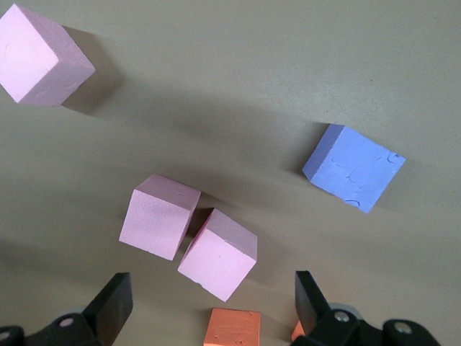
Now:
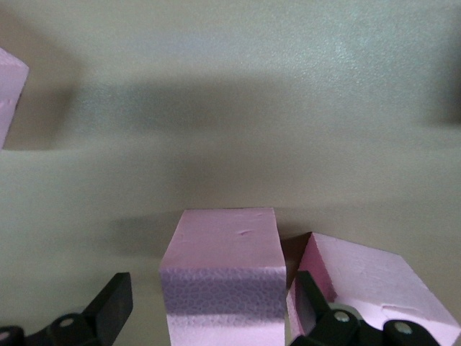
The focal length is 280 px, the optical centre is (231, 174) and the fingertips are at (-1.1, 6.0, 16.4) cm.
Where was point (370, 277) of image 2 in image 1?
[230, 233]
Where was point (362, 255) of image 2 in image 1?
[234, 226]
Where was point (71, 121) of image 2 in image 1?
[106, 104]
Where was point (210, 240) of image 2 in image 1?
[162, 190]
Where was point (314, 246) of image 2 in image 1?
[212, 214]
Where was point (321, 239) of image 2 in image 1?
[217, 212]
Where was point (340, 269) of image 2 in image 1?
[216, 223]
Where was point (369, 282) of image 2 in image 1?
[227, 233]
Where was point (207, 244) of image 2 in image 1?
[160, 190]
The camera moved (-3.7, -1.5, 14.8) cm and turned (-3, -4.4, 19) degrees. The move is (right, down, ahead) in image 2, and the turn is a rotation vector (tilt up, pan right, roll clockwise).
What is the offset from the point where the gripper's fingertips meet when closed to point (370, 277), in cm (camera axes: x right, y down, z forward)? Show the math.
Match in image 1: (230, 233)
Lens distortion: small
Corrected for the turn = (230, 233) rotated by (3, 4.4, -19) degrees = (268, 212)
Disparity in x = 268 - 370 = -102 px
Pixels from centre = 268 - 231 = 37 px
Depth = (focal length * move right - pixels from centre * move ahead) / disparity = (280 * (-3.7) - 37 * 14.8) / (-102) = (-1036 - 547.6) / (-102) = -1583.6 / (-102) = 15.5 cm
Right of the camera = (x - centre x) * depth / focal length = (370 - 231) * 15.5 / 280 = 7.7 cm
Down from the camera = (y - centre y) * depth / focal length = (277 - 174) * 15.5 / 280 = 5.7 cm
Offset = (right, down, depth) - fingertips = (7.7, 5.7, 15.5) - (-1.1, 6.0, 16.4) = (8.8, -0.3, -0.9) cm
Between the fingers? no
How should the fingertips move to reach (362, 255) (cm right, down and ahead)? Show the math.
Match in image 1: (234, 226)
Lens distortion: small
Corrected for the turn = (234, 226) rotated by (3, 4.4, -19) degrees = (269, 204)
Disparity in x = 269 - 362 = -93 px
Pixels from centre = 269 - 231 = 38 px
Depth = (focal length * move right - pixels from centre * move ahead) / disparity = (280 * (-3.7) - 38 * 14.8) / (-93) = (-1036 - 562.4) / (-93) = -1598.4 / (-93) = 17.2 cm
Right of the camera = (x - centre x) * depth / focal length = (362 - 231) * 17.2 / 280 = 8.0 cm
Down from the camera = (y - centre y) * depth / focal length = (255 - 174) * 17.2 / 280 = 5.0 cm
Offset = (right, down, depth) - fingertips = (8.0, 5.0, 17.2) - (-1.1, 6.0, 16.4) = (9.1, -1.0, 0.8) cm
Between the fingers? no
